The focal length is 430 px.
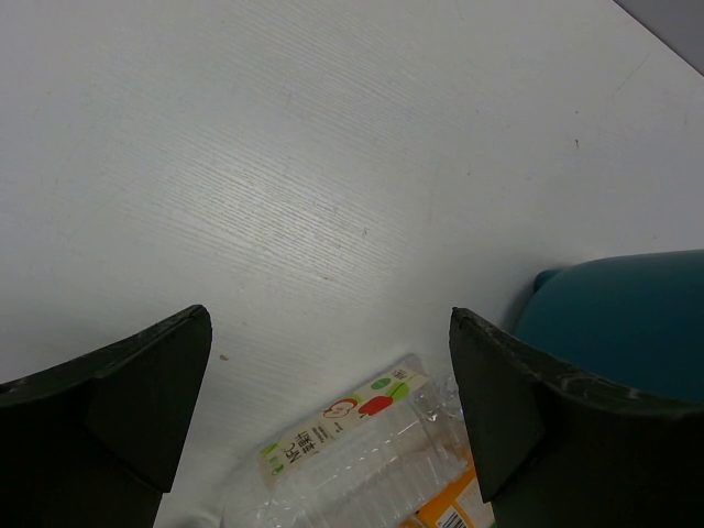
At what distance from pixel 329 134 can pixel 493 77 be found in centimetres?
18.0

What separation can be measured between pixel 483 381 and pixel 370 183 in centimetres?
27.3

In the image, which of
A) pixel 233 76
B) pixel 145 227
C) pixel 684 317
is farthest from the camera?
pixel 233 76

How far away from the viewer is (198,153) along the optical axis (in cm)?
32.2

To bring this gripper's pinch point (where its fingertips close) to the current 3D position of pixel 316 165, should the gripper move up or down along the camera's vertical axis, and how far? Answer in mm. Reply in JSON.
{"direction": "up", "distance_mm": 100}

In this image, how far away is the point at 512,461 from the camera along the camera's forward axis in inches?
3.77

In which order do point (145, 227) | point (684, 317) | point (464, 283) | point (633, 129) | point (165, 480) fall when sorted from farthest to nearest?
point (633, 129)
point (464, 283)
point (145, 227)
point (684, 317)
point (165, 480)

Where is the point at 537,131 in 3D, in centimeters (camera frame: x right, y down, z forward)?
(19.3, -13.6, 42.7)

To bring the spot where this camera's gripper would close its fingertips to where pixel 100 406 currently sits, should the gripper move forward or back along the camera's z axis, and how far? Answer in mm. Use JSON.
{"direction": "back", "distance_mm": 68}

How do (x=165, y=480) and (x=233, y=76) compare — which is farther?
(x=233, y=76)

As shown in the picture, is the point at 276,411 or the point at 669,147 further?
the point at 669,147

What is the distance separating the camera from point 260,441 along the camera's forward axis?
33.5 cm

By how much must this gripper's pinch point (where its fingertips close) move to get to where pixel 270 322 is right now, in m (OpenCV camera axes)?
(-0.052, 0.026, 0.189)

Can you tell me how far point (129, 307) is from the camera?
12.03 inches

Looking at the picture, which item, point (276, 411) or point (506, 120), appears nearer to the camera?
point (276, 411)

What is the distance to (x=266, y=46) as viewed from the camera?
0.34 metres

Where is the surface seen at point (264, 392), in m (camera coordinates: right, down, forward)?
(-0.062, 0.097, 0.337)

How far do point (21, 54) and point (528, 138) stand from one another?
421 millimetres

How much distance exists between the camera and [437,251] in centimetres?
38.8

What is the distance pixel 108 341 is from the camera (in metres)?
0.30

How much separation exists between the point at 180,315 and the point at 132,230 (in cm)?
20.7

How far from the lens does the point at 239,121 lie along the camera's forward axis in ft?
1.09

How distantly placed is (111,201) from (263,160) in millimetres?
113

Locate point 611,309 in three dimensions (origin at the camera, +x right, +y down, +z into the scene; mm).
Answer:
(192, 30, 308)

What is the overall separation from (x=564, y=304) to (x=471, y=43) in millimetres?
253

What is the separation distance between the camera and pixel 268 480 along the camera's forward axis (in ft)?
0.94

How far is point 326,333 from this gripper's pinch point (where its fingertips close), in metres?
0.21
